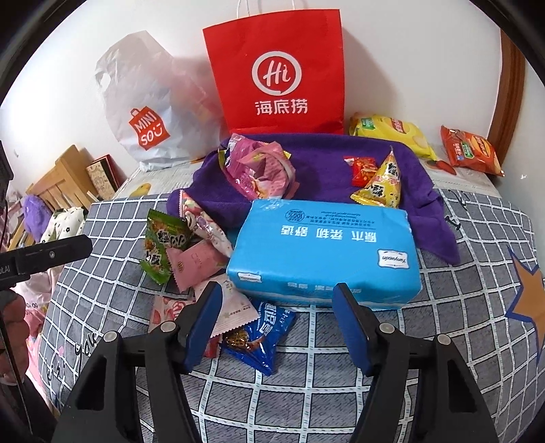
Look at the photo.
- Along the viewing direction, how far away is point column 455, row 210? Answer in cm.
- Approximately 22.9 cm
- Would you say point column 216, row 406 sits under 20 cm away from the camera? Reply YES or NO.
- YES
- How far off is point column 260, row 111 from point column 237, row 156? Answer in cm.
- Approximately 14.0 cm
